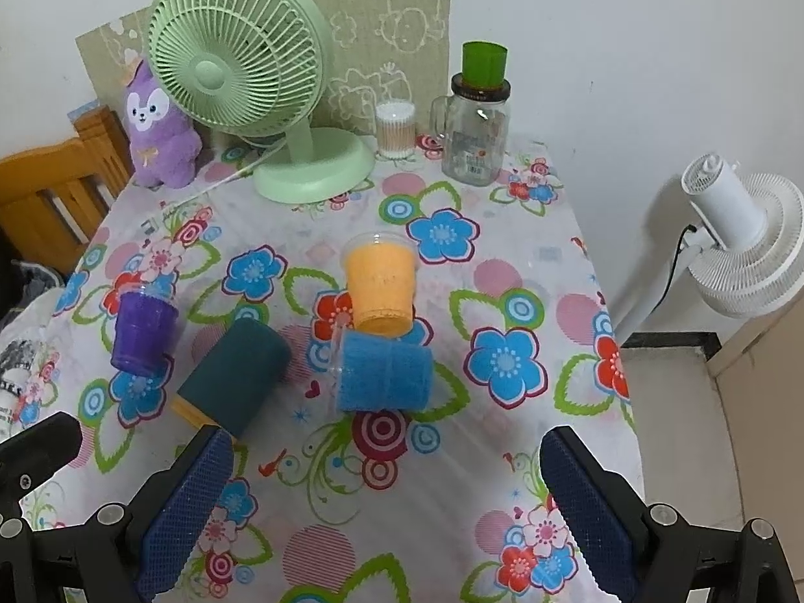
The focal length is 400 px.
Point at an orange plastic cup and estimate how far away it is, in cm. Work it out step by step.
Location: (379, 263)
Edges: (347, 284), (414, 284)
Apparent size = 414 − 347 = 67 px
Actual size ≈ 6.1 cm
Distance = focal length × actual size ÷ apparent size = 400 × 6.1 ÷ 67 = 36.4 cm
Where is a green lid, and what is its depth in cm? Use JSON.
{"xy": [484, 61], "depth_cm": 37.4}
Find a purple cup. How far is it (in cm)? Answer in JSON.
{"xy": [145, 322], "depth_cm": 34.5}
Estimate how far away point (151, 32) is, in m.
0.28
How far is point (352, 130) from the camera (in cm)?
59.7
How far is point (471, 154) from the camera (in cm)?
46.6
